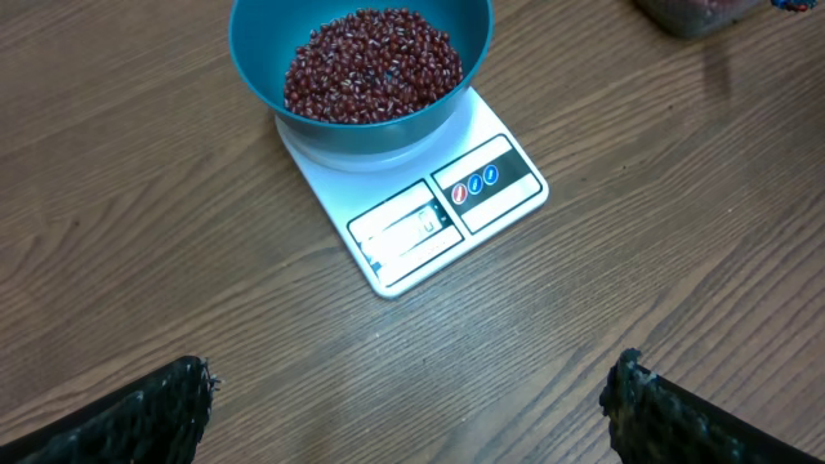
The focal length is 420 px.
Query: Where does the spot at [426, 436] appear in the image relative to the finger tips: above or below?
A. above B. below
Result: B
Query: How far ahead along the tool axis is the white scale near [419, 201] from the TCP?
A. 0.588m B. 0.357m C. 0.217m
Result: C
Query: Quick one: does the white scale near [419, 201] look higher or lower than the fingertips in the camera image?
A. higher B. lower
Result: A
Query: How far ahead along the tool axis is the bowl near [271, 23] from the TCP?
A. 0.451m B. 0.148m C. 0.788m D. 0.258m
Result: D
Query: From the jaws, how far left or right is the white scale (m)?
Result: Right: 0.003m.
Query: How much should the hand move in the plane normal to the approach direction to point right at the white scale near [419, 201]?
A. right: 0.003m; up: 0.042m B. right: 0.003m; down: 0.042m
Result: B
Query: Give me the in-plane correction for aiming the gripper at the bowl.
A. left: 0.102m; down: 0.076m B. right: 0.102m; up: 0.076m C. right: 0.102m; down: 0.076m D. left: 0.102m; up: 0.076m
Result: D
